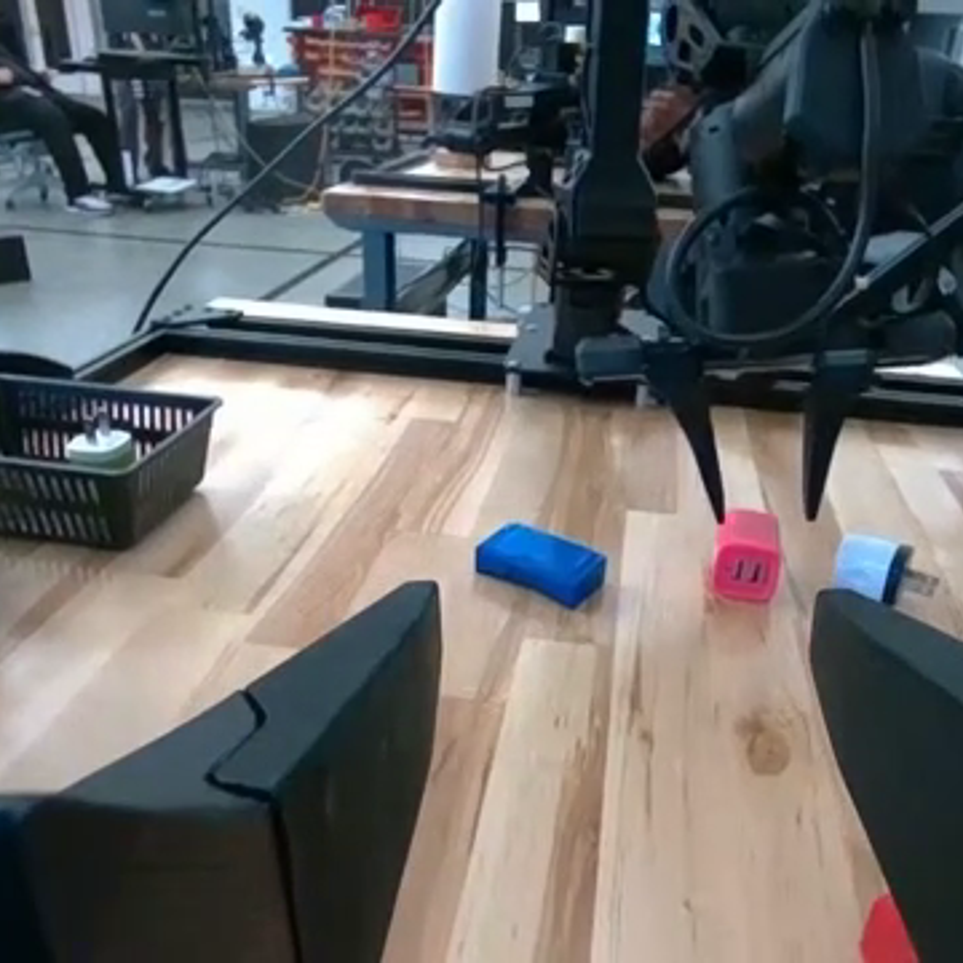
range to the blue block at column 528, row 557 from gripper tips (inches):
13
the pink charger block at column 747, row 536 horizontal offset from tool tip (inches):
4 to the right
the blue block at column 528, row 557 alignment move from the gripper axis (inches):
1 to the left, 5 down
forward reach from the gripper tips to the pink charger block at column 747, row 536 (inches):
12
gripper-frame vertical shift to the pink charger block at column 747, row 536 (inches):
5 down
